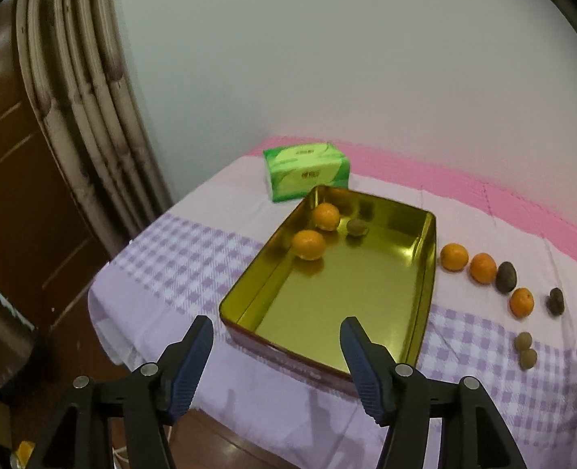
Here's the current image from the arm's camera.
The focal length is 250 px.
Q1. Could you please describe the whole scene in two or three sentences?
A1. A table covered with a pale checked cloth with a pink border stands near a plain wall, with a curtain off to the left. On it is a rectangular tray with a few small round items inside, a green and white pack behind it, and more orange, dark and brownish items to the right. Black gripper fingers reach in from the bottom of the view.

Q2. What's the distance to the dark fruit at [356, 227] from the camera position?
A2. 323 millimeters

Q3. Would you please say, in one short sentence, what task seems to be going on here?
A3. The gripper seems to be moving small fruit-like items between the table and the tray.

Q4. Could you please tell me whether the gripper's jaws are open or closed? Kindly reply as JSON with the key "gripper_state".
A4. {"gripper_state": "open"}

